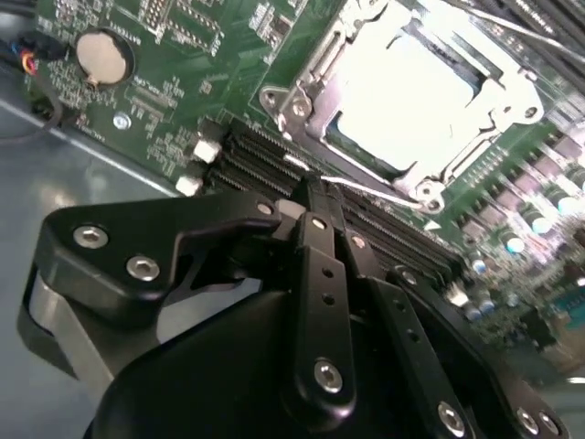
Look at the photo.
will need to grip the coin battery, how wide is it
[inches] Round it. Number only.
1
dist the coin battery near (103,57) to the cpu cover near (310,84)? [inches] Round it. Number only.
3
